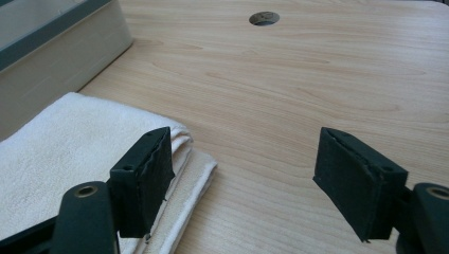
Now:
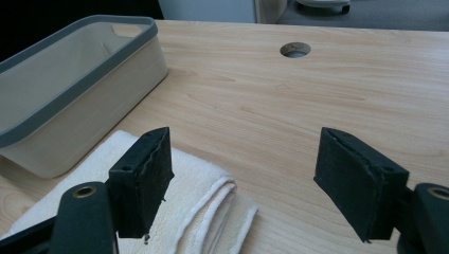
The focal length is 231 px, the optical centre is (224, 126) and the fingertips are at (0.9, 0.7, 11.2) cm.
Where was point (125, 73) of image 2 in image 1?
[81, 37]
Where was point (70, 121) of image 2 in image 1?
[15, 84]
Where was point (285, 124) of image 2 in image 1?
[250, 87]
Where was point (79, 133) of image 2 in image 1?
[29, 100]
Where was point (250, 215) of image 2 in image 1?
[207, 169]
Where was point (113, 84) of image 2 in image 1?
[68, 47]
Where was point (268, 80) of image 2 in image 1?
[235, 47]
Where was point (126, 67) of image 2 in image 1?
[82, 29]
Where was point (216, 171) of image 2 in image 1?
[176, 132]
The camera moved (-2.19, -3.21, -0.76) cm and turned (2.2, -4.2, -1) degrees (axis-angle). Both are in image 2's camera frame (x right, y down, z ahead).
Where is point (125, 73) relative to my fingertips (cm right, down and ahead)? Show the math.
Same point in image 1: (81, 37)
Lens distortion: small
Corrected for the turn = (81, 37) rotated by (-2.2, 4.2, 1) degrees = (107, 48)
Shift in y = 48 − 73 = -25 px
Pixels from centre = 48 − 126 = -78 px
Depth = (focal length × move down − pixels from centre × move ahead) / shift = (231 × (-3.21) − (-78) × (-0.76)) / (-25) = (-741.51 − 59.28) / (-25) = -800.79 / (-25) = 32.0 cm
Right of the camera = (x − centre x) × depth / focal length = (125 − 224) × 32.0 / 231 = -13.7 cm
Down from the camera = (y − centre y) × depth / focal length = (73 − 126) × 32.0 / 231 = -7.3 cm
From the fingertips = (right, down, depth) − fingertips = (-13.7, -7.3, 32.0) − (0.9, 0.7, 11.2) = (-14.6, -8.0, 20.8) cm
Would closing now pinch that exact spot? no
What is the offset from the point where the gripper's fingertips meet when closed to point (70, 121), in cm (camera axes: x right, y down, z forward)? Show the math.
Same point in image 1: (15, 84)
Lens distortion: small
Corrected for the turn = (15, 84) rotated by (-2.2, 4.2, 1) degrees = (46, 92)
Shift in y = 92 − 121 = -29 px
Pixels from centre = 92 − 126 = -34 px
Depth = (focal length × move down − pixels from centre × move ahead) / shift = (231 × (-3.21) − (-34) × (-0.76)) / (-29) = (-741.51 − 25.84) / (-29) = -767.35 / (-29) = 26.5 cm
Right of the camera = (x − centre x) × depth / focal length = (70 − 224) × 26.5 / 231 = -17.7 cm
Down from the camera = (y − centre y) × depth / focal length = (121 − 126) × 26.5 / 231 = -0.6 cm
From the fingertips = (right, down, depth) − fingertips = (-17.7, -0.6, 26.5) − (0.9, 0.7, 11.2) = (-18.6, -1.3, 15.3) cm
Would closing now pinch that exact spot? no
